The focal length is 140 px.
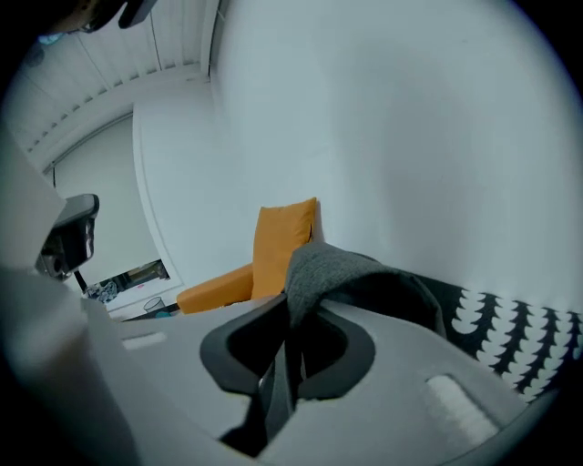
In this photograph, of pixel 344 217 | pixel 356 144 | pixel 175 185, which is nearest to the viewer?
pixel 356 144

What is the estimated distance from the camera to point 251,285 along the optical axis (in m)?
0.693

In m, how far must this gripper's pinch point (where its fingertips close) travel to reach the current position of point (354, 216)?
0.266

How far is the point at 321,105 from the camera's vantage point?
260 mm

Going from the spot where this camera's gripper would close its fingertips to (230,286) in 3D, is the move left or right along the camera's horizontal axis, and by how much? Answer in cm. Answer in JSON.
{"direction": "left", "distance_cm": 31.7}

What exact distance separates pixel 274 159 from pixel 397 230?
50.6 centimetres

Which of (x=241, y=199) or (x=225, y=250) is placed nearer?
(x=241, y=199)

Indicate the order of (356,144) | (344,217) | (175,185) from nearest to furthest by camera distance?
(356,144) → (344,217) → (175,185)

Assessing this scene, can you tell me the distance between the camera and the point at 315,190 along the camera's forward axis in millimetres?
395

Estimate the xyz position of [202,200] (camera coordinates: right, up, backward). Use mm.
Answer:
(-910, 300, -1216)

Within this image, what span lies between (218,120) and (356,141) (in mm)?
1647

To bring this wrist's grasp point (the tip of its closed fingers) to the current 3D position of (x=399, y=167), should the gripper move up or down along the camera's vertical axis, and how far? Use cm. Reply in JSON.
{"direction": "up", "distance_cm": 16.1}

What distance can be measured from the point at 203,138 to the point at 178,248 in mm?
1167

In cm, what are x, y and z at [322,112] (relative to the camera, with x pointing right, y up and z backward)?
(7.0, 28.3, -26.6)

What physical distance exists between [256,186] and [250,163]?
0.147 m

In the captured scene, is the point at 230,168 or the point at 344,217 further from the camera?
the point at 230,168

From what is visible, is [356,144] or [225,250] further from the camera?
[225,250]

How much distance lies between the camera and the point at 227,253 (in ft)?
4.536

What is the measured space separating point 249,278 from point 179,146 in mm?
1474

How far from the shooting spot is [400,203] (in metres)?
0.208

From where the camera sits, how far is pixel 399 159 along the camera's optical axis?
183 mm

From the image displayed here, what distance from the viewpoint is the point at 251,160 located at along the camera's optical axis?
2.427ft

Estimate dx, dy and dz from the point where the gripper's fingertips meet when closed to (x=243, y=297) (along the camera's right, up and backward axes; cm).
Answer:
(-26.2, -30.7, -56.9)

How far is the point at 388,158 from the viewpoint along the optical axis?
19.8cm

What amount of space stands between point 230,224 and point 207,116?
4.027 feet

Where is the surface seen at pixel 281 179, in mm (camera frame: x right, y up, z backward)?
(-51, 208, -541)

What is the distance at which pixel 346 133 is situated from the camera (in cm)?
24.5
